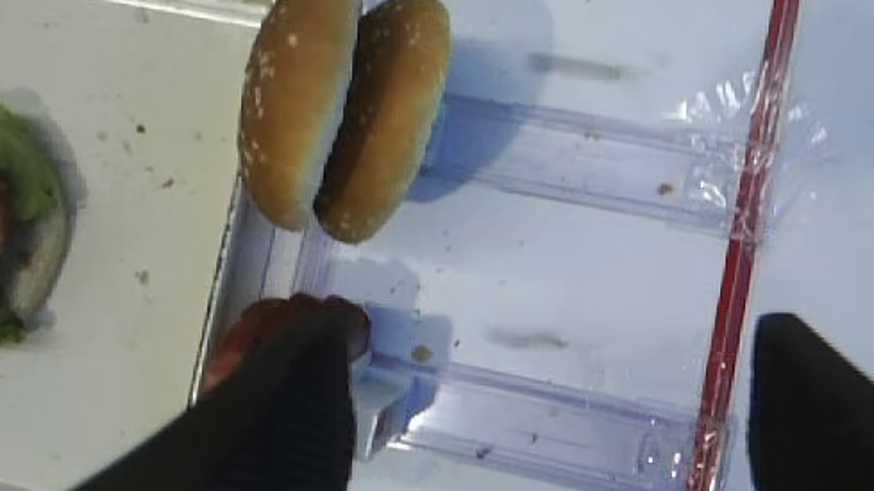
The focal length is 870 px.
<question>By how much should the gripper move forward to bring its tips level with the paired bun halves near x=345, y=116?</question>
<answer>~15.6cm</answer>
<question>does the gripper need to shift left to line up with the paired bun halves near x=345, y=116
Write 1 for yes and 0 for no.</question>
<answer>1</answer>
